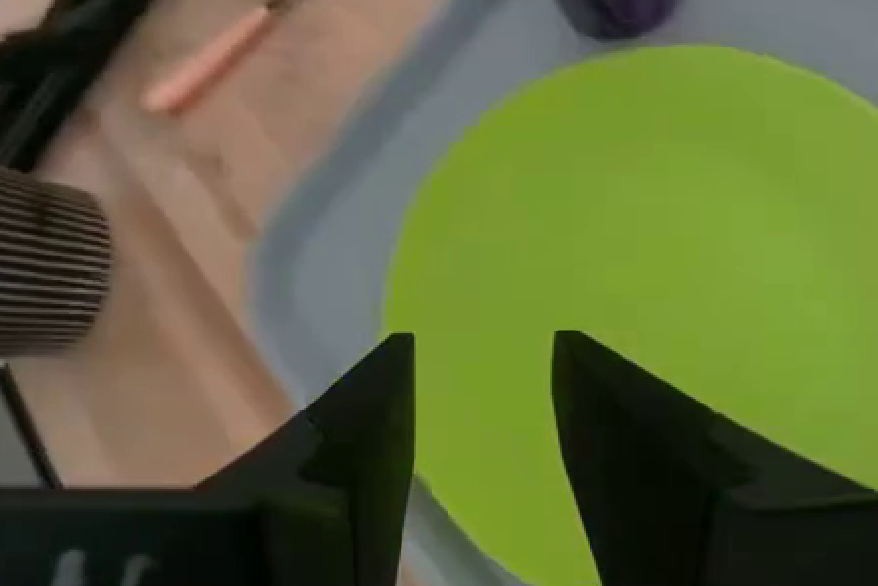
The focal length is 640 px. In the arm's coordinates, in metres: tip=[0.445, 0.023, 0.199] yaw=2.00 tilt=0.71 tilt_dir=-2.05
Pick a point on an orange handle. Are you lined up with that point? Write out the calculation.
Orange handle: pixel (172, 95)
Spot straight below the gripper: (652, 363)
Error right in the image ≈ -0.297 m
Error up in the image ≈ 0.179 m
Image right, in the arm's axes = (cos(yaw), sin(yaw)) = (cos(2.00), sin(2.00)) = (-0.416, 0.909)
Image up, in the arm's axes = (-sin(yaw), cos(yaw)) = (-0.909, -0.416)
Move = error right × image right + error up × image up = -0.297 × (-0.416, 0.909) + 0.179 × (-0.909, -0.416) = (-0.039, -0.344) m
Target = tip + move = (0.445, 0.023) + (-0.039, -0.344) = (0.406, -0.321) m
Distance to move = √((-0.039)² + (-0.344)²) = 0.346 m
Lined up (within 0.02 m)? 0.346 ≥ 0.02, so no
